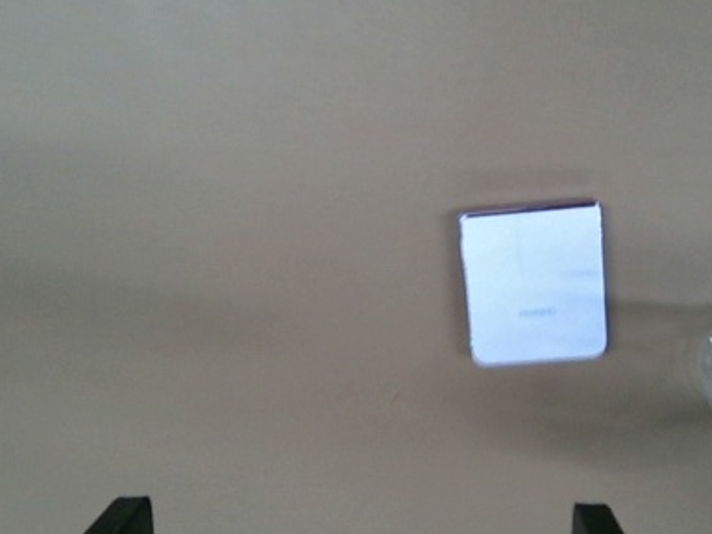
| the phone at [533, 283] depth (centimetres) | 38.6 |
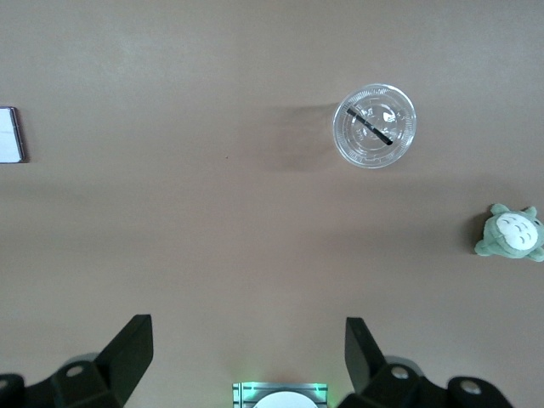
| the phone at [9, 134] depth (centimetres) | 51.1 |
